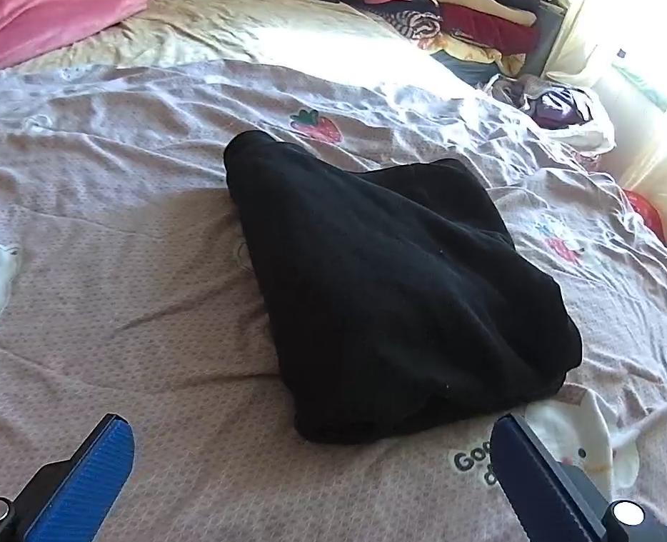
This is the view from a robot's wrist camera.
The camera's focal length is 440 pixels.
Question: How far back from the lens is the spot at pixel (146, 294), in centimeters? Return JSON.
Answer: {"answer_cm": 26.3}

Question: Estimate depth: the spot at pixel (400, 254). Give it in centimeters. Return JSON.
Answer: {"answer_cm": 25.0}

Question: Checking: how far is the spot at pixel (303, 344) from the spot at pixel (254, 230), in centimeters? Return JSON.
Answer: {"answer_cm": 9.4}

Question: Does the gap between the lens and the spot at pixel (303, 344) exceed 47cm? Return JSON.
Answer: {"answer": false}

